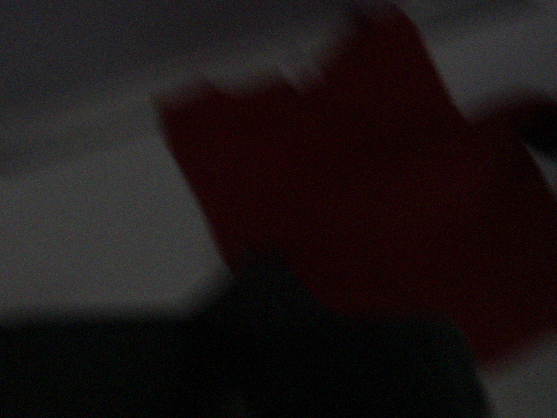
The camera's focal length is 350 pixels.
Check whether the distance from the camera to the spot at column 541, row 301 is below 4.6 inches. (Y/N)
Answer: N
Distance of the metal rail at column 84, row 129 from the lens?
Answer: 10.1 inches
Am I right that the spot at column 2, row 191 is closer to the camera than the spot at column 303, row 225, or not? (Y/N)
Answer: N
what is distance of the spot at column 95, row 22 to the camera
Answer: 8.6 inches
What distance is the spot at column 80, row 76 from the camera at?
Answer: 10.0 inches
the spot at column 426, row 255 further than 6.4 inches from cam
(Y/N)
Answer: Y
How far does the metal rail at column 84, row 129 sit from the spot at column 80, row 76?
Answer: 1.5 inches
